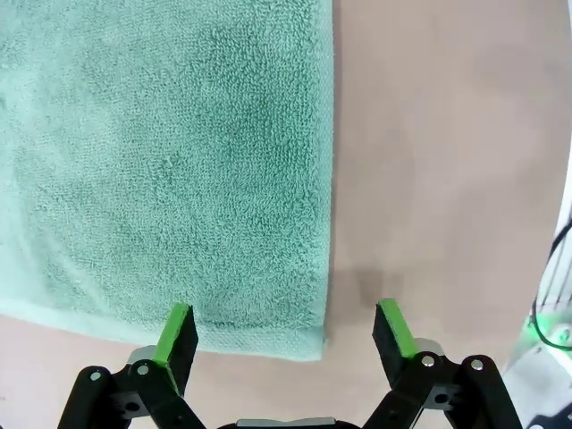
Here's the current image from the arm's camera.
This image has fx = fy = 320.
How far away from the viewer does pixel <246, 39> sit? 0.112 m
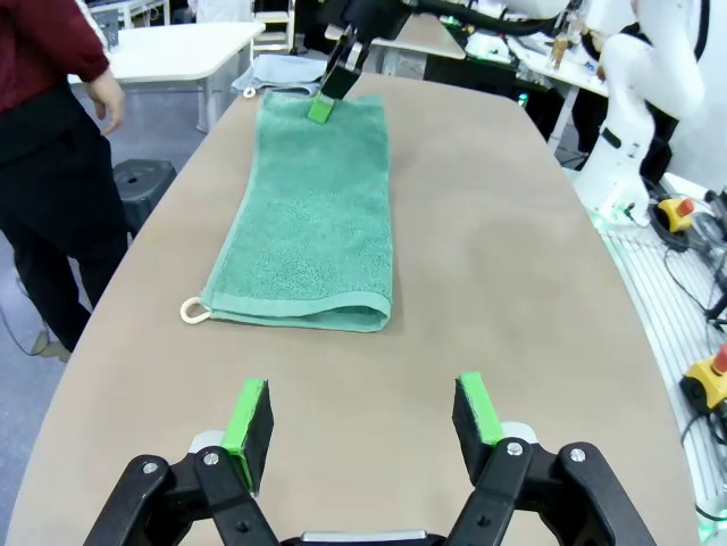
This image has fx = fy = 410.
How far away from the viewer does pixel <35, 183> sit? 0.554 m
